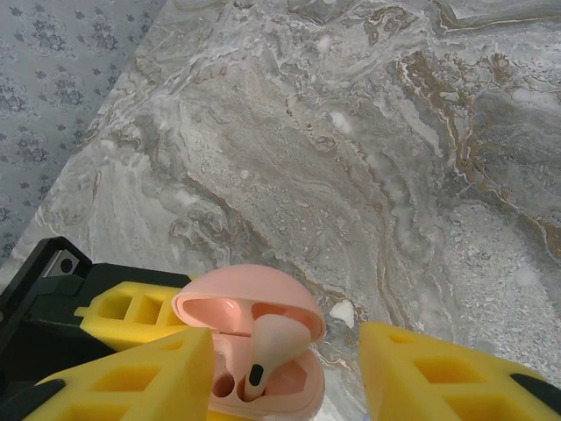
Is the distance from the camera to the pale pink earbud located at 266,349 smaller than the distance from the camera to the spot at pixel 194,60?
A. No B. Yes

B

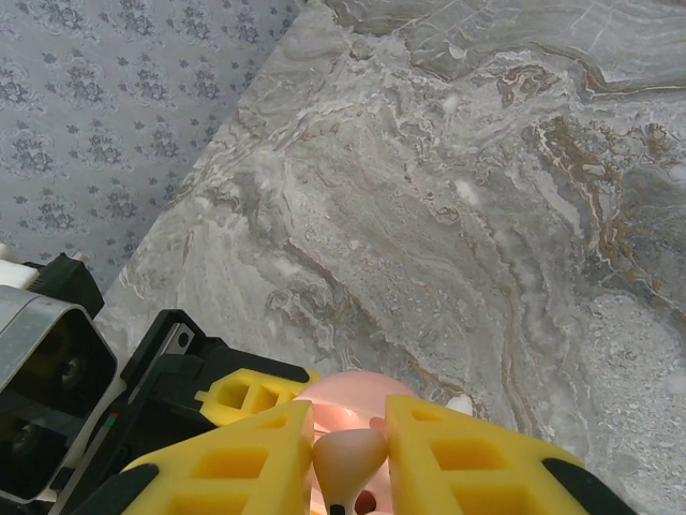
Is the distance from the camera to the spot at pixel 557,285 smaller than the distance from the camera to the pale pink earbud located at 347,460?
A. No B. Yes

A

